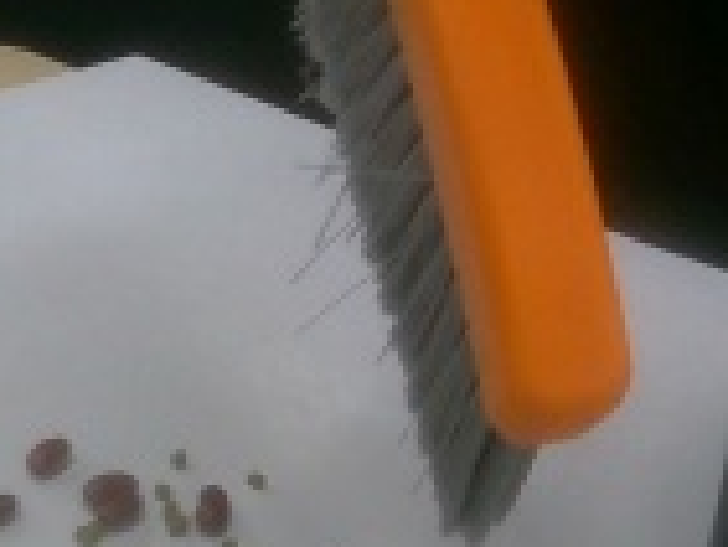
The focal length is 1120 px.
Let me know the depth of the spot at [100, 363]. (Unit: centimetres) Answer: 34.1
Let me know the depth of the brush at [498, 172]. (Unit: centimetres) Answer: 18.4
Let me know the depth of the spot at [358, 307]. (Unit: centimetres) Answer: 42.0
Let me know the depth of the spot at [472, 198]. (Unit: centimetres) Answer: 18.4
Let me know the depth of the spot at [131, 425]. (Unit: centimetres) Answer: 31.6
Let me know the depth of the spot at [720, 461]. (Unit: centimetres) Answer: 38.9
